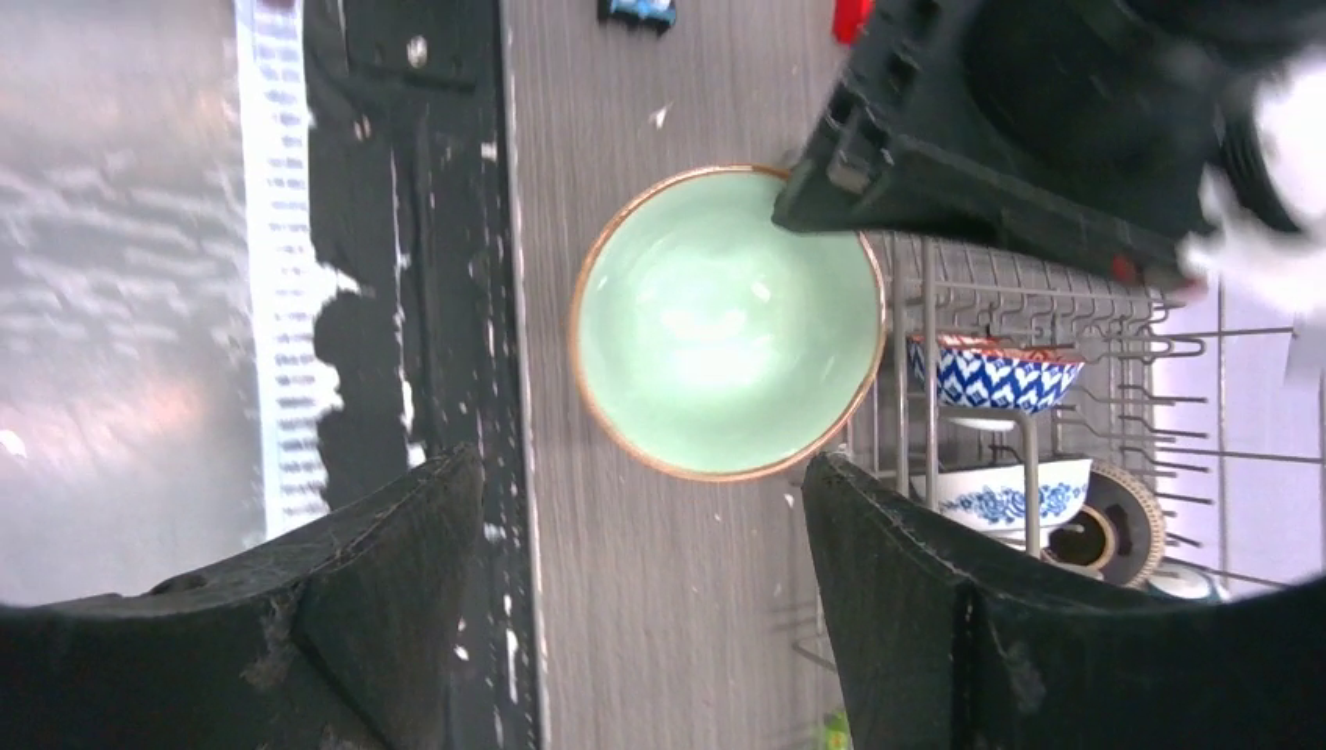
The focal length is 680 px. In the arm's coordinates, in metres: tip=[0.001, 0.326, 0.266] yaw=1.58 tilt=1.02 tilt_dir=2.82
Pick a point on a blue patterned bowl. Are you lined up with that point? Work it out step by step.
Blue patterned bowl: at (982, 492)
Where the gripper would land if lowered vertically: (432, 444)
Offset right in the picture ≈ 0.324 m
Offset up in the picture ≈ -0.033 m
Picture right, in the arm's axes = (cos(yaw), sin(yaw)) = (cos(1.58), sin(1.58)) = (-0.009, 1.000)
Picture up, in the arm's axes = (-sin(yaw), cos(yaw)) = (-1.000, -0.009)
Move = offset right · picture right + offset up · picture up = 0.324 · (-0.009, 1.000) + (-0.033) · (-1.000, -0.009) = (0.030, 0.324) m
New position = tip + move = (0.001, 0.326) + (0.030, 0.324) = (0.031, 0.650) m
Length of the move = √(0.030² + 0.324²) = 0.325 m
Lined up (within 0.02 m)? 0.325 ≥ 0.02, so no
